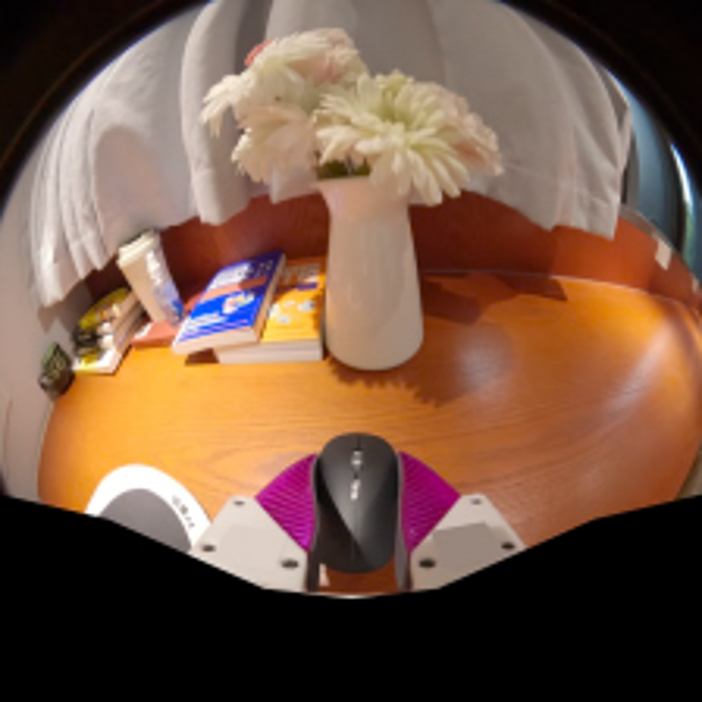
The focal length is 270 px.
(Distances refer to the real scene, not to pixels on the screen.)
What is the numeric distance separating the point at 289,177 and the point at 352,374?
262 mm

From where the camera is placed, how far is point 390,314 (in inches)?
11.40

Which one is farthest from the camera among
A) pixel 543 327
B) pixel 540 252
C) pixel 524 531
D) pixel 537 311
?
pixel 540 252

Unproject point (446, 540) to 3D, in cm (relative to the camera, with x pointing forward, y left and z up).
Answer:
(7.1, -3.2, -6.4)

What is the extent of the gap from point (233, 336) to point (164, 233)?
31.8 centimetres

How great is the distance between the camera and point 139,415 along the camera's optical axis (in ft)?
0.990

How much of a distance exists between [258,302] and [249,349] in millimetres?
64

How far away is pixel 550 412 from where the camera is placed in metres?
0.262

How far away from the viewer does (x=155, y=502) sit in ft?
0.691

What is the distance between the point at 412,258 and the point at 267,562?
282mm

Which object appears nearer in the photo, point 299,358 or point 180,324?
point 299,358

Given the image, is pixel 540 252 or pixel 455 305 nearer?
pixel 455 305

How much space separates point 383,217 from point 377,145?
11.2 centimetres

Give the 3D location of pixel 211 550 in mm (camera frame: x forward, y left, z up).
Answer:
(64, 47, -68)

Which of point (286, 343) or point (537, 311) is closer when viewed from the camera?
point (286, 343)

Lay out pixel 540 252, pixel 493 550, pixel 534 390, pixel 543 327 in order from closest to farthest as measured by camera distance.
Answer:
pixel 493 550 → pixel 534 390 → pixel 543 327 → pixel 540 252

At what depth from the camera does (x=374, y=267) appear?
25.5cm

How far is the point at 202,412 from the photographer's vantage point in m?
0.305

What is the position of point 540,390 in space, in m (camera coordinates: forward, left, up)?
(0.286, -0.241, -0.051)

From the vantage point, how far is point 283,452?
265 millimetres

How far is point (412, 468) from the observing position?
128 mm

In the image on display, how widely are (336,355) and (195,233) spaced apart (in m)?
0.366

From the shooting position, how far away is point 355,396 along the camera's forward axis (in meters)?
0.310
